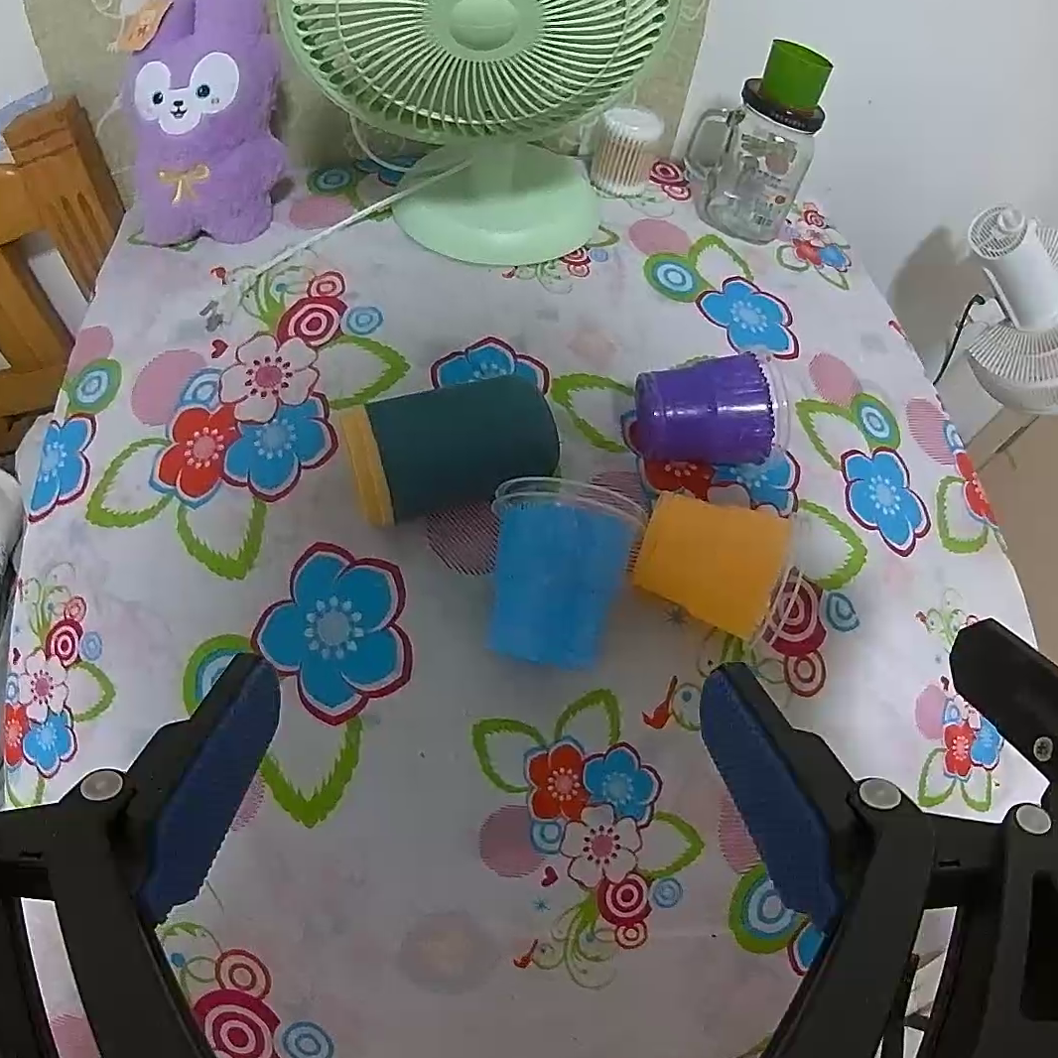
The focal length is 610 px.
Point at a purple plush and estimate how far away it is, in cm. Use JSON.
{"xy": [202, 112], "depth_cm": 36.1}
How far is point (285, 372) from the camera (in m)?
0.40
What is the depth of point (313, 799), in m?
0.27
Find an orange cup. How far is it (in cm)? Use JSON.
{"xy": [712, 564], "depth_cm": 28.7}
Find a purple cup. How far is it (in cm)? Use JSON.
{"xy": [707, 410], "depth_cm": 32.8}
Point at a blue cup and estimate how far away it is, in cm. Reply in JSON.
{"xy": [553, 574], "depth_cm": 27.5}
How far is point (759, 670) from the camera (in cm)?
31.3
